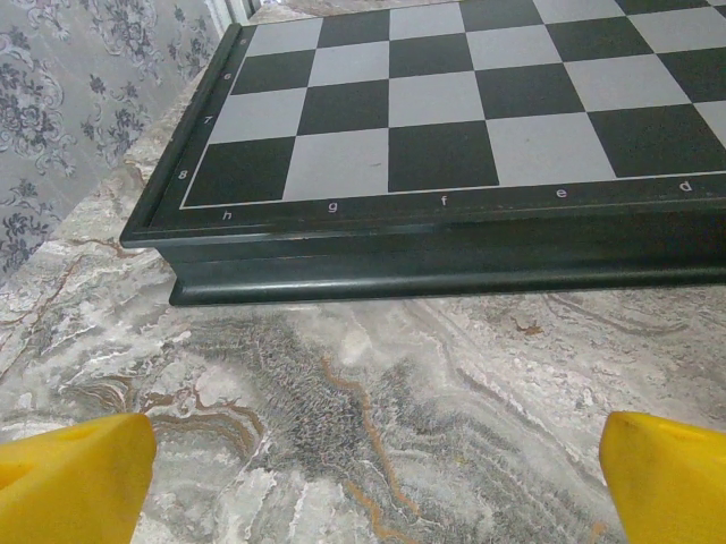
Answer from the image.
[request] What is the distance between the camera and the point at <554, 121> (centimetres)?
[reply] It's about 17.6 centimetres away.
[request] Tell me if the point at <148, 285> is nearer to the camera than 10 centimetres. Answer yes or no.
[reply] No
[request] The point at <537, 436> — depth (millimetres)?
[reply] Looks like 142 millimetres.
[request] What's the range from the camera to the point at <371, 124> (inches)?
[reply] Maybe 7.5 inches.
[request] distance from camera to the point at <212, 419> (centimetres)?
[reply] Looks like 15.9 centimetres.
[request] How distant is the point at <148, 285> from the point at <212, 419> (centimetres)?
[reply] About 7.9 centimetres.
